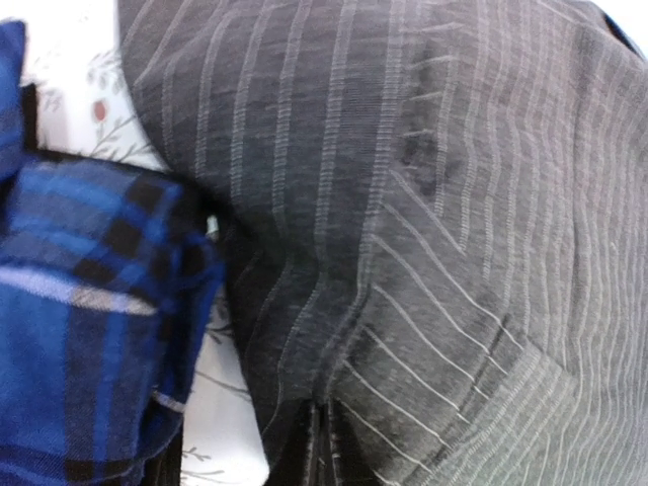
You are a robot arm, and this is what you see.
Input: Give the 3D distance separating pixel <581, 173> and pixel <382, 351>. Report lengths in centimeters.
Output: 13.2
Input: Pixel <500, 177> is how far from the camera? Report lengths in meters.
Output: 0.118
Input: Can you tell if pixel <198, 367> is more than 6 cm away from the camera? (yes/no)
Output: yes
